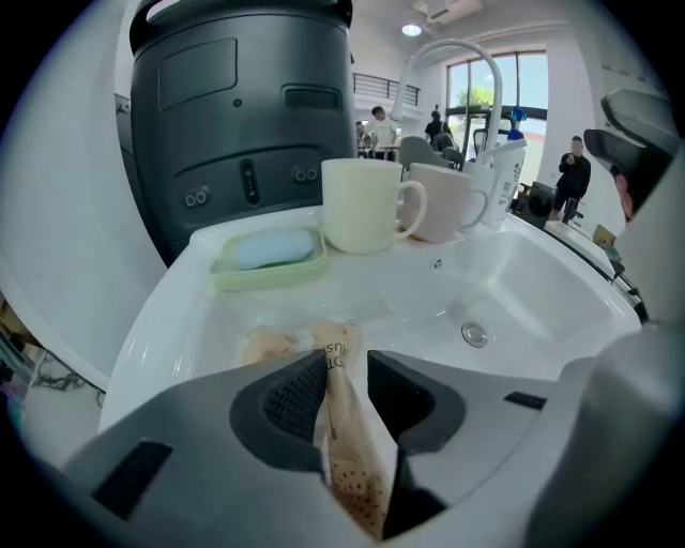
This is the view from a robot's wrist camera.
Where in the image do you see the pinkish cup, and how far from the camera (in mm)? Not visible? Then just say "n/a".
451,201, 164 millimeters
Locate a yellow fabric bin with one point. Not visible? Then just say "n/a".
n/a
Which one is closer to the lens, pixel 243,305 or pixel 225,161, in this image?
Pixel 243,305
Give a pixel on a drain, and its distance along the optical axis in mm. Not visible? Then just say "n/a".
473,334, 256 millimeters
